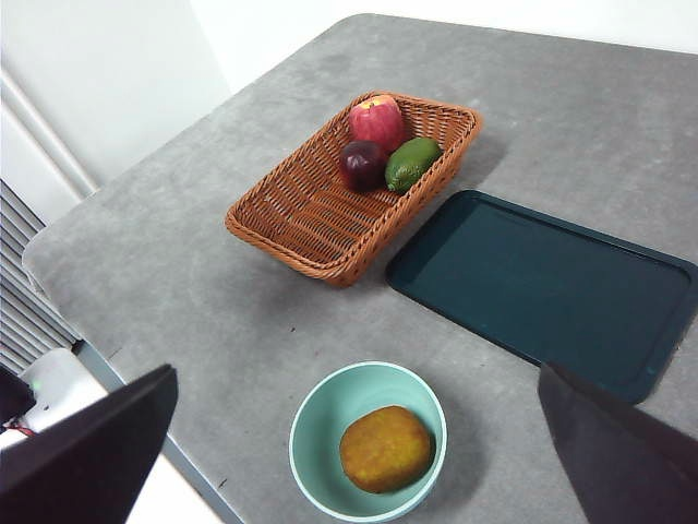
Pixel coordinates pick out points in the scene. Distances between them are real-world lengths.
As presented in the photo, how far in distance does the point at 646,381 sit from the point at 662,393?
15mm

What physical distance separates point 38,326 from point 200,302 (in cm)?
119.7

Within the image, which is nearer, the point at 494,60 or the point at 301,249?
the point at 301,249

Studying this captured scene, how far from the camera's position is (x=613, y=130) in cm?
60.0

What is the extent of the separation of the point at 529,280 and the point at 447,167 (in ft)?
0.501

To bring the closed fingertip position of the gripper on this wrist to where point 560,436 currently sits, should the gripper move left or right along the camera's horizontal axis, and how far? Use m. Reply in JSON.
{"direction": "right", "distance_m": 0.044}

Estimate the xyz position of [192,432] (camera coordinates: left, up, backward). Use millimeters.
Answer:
(155, -162, -465)

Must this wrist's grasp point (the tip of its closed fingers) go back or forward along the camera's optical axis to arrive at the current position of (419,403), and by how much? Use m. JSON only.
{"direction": "forward", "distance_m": 0.284}

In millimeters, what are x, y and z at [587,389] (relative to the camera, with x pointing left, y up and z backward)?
(-48, -27, -104)

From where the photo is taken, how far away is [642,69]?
66.4 cm

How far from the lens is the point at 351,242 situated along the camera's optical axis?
1.851 feet

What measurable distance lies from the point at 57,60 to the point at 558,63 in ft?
3.944

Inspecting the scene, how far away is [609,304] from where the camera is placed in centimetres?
44.7

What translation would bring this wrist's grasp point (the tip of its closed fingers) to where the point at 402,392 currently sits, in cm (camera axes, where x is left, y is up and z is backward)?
(-3.7, -8.1, -29.1)

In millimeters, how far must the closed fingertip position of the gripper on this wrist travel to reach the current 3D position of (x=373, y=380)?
306

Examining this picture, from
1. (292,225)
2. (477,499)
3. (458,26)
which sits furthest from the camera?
(458,26)

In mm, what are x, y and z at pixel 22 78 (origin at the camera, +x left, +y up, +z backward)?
(830, 452, -1216)

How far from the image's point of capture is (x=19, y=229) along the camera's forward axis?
1342 mm

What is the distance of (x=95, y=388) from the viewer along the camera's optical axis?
527 millimetres

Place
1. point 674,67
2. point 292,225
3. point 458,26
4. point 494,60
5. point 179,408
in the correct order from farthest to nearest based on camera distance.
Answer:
point 458,26 → point 494,60 → point 674,67 → point 292,225 → point 179,408

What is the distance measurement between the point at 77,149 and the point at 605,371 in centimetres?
143.9

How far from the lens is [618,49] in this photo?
0.708 meters

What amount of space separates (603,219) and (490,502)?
0.308m

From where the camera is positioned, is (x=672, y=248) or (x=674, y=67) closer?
(x=672, y=248)

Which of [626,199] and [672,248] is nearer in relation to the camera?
[672,248]

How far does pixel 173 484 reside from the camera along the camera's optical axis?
437 mm

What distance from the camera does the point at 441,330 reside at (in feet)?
1.558
